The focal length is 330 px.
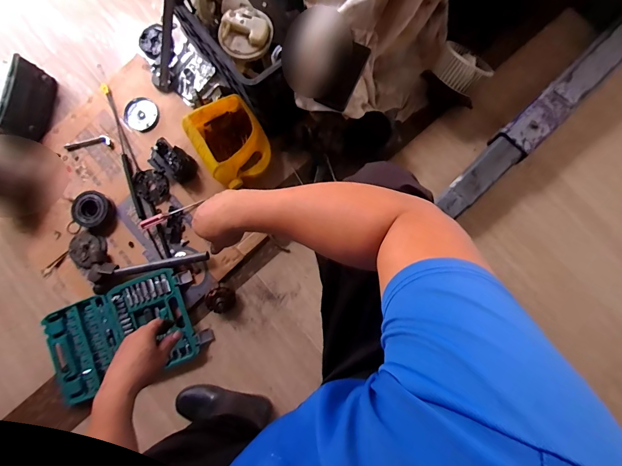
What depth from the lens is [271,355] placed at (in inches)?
35.13

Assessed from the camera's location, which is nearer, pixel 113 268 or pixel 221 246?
pixel 221 246

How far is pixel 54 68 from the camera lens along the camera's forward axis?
3.307ft

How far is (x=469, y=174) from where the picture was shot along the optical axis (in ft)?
2.772

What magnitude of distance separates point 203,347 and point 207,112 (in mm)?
633

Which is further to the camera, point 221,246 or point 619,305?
point 619,305

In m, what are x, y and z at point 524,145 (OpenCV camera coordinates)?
(0.530, -0.216, 0.829)

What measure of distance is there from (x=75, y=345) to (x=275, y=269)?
0.554m

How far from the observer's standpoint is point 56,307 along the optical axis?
0.898m

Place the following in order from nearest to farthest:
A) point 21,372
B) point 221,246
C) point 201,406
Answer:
point 221,246 → point 201,406 → point 21,372

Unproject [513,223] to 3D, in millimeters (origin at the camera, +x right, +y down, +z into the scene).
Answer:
(550, -25, 910)

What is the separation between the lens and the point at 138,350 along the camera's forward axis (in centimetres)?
48.6

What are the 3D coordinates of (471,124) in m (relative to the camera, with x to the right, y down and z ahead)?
(0.461, -0.311, 0.961)

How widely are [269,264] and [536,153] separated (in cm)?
80.6

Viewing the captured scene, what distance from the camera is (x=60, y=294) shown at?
89.7 centimetres

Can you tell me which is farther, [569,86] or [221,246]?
[569,86]

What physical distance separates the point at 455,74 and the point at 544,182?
0.382 m

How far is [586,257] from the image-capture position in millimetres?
964

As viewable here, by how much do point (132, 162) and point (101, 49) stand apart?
411 mm

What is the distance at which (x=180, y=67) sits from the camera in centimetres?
101.0

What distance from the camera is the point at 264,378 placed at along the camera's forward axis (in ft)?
2.886

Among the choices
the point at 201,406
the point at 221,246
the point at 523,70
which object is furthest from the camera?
the point at 523,70

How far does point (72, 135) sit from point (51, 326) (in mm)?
537
